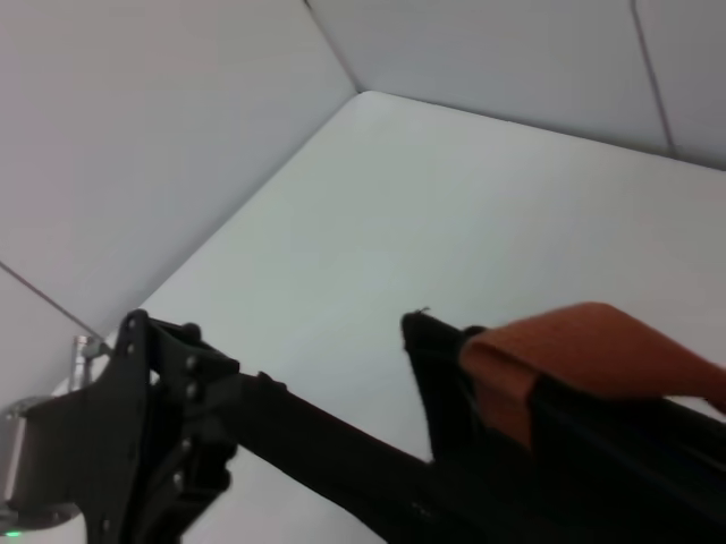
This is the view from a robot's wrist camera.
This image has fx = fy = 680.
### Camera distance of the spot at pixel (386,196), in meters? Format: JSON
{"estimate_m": 0.635}

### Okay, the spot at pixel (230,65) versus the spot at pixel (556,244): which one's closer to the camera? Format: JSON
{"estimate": "spot at pixel (556,244)"}

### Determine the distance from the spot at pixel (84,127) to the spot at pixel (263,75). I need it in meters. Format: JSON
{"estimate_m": 0.192}

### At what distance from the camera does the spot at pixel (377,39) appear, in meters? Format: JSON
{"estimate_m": 0.678}

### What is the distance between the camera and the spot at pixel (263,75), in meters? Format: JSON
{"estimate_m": 0.739}

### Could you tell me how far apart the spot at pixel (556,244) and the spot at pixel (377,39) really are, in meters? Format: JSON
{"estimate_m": 0.306}

